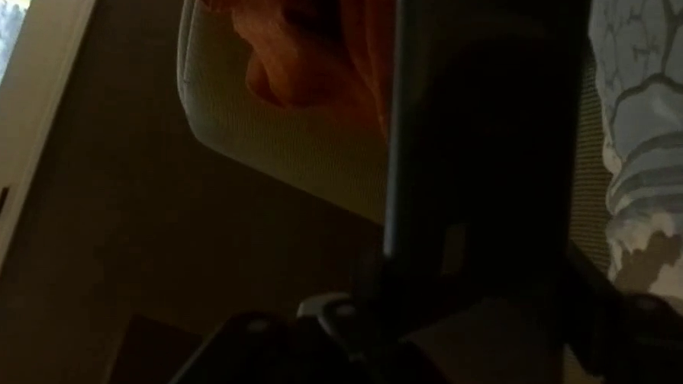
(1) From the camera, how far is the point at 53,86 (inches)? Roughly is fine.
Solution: 73 in from the camera.
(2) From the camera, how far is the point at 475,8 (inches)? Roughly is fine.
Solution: 5 in from the camera.
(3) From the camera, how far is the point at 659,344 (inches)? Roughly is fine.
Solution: 4 in from the camera.
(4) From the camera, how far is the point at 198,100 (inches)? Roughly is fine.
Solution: 41 in from the camera.
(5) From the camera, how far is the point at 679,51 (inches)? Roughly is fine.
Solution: 7 in from the camera.
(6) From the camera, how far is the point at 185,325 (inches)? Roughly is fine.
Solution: 69 in from the camera.
